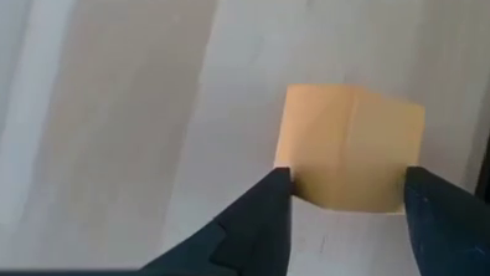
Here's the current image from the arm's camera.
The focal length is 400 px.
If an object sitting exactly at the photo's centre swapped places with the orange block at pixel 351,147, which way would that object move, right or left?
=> Right.
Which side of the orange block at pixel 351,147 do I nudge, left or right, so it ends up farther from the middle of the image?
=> Left.
